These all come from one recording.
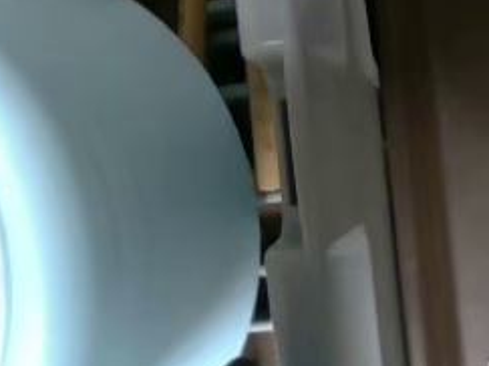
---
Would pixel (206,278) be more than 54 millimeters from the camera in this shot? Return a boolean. True
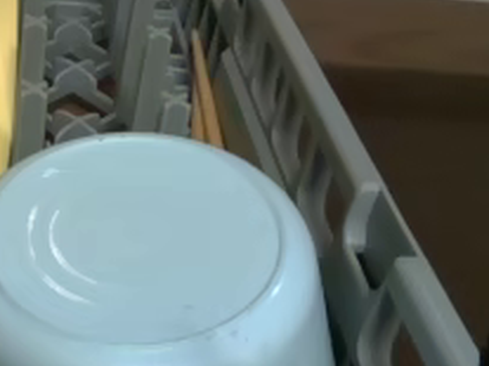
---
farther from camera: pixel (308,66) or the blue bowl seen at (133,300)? Pixel (308,66)
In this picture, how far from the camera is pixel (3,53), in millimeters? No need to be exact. 325 millimeters
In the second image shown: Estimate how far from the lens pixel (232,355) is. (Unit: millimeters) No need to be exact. 188 millimeters
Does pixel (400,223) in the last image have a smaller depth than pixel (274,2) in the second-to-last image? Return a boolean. False
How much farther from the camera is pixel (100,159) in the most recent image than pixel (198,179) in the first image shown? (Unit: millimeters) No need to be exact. 90 millimeters
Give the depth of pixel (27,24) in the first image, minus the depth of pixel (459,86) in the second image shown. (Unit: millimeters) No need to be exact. -408 millimeters
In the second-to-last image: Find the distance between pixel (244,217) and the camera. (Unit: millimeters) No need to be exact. 146 millimeters
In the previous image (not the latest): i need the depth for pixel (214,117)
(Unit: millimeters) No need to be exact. 141 millimeters
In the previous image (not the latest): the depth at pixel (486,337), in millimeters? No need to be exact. 181 millimeters
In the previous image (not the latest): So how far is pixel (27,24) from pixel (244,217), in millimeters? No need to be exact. 57 millimeters
